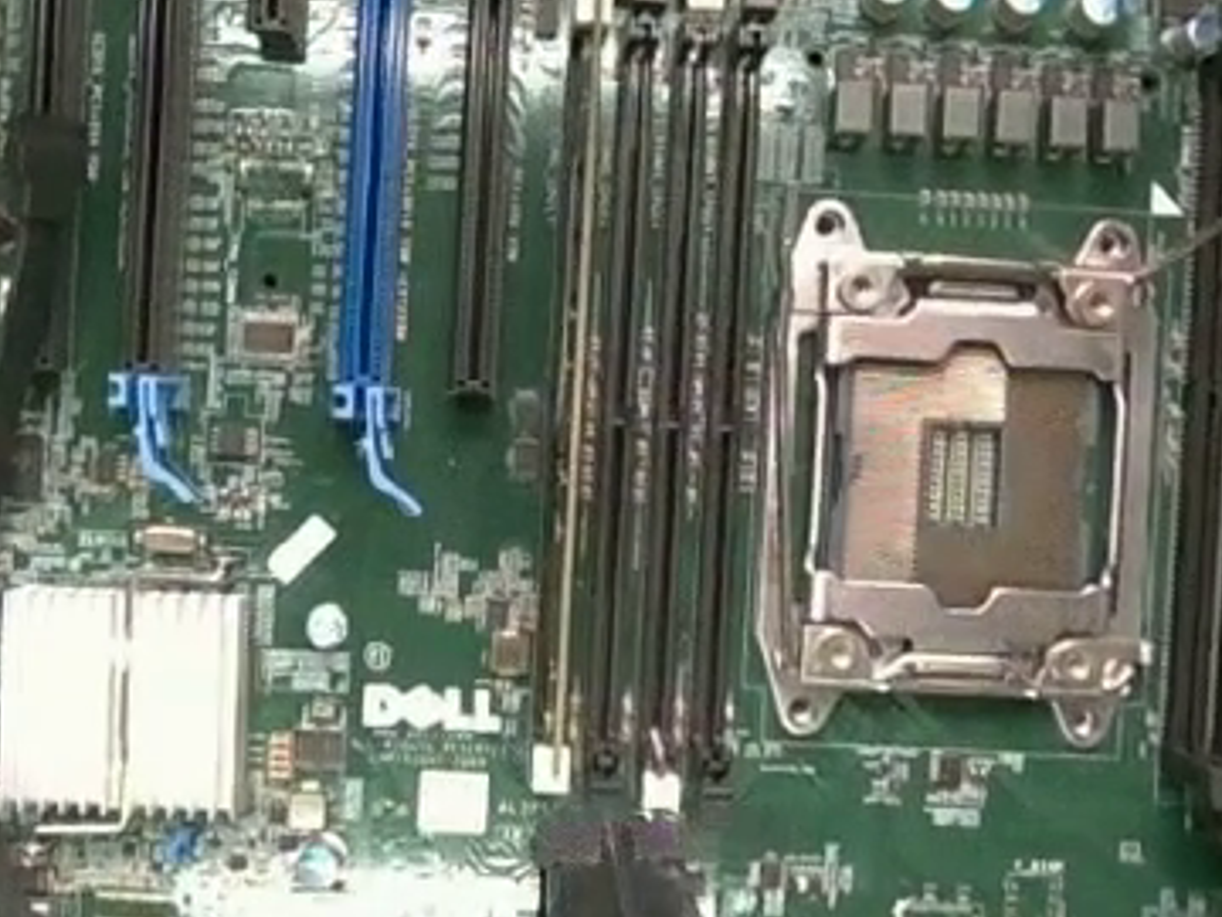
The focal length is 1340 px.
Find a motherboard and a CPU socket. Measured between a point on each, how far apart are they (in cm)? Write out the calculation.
Motherboard: at (629, 365), depth ≈ 25.6 cm
CPU socket: at (962, 402), depth ≈ 26.0 cm
Difference across the image ≈ 6.5 cm
Depth difference = 26.0 - 25.6 = 0.4 cm
Distance = √(difference across the image² + depth difference²) = √(6.5² + 0.4²) = 6.5 cm
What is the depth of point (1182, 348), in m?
0.264
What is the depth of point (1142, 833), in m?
0.265
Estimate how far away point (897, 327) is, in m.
0.256
